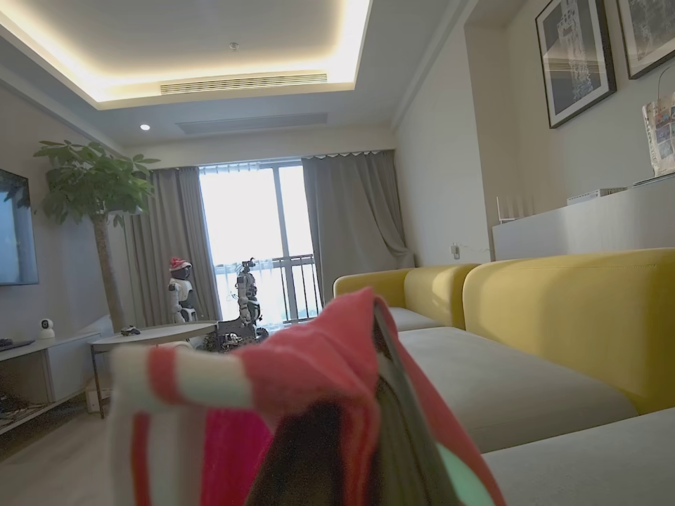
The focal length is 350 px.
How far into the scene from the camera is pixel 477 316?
164.1 cm

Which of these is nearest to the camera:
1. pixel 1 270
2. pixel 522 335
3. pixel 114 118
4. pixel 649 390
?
pixel 649 390

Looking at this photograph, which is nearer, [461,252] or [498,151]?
[498,151]

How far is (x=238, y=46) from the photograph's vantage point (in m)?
2.839

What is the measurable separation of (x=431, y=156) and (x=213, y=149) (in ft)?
7.922

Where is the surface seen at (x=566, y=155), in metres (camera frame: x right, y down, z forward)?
(1.200, -0.510, 1.773)

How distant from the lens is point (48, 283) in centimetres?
251.9

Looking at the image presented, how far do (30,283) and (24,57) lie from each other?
5.097 feet

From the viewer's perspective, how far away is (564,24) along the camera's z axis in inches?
67.55

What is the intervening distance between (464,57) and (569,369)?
211.1 centimetres

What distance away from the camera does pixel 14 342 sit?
2.166 m

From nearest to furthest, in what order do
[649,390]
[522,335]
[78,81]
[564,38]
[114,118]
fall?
[649,390]
[522,335]
[564,38]
[78,81]
[114,118]

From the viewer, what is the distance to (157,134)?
3.810 m

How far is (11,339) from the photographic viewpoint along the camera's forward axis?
2.157 m

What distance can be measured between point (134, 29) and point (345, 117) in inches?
81.23

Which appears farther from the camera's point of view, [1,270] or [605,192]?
[1,270]

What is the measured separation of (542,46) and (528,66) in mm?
145

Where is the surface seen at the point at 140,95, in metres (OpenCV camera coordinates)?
(-1.785, -1.430, 3.199)

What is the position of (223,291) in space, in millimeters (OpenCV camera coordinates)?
(-1254, 428, 3919)

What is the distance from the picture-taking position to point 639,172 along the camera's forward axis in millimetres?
1362

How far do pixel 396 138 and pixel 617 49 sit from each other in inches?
107.18

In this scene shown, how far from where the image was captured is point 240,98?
130.98 inches
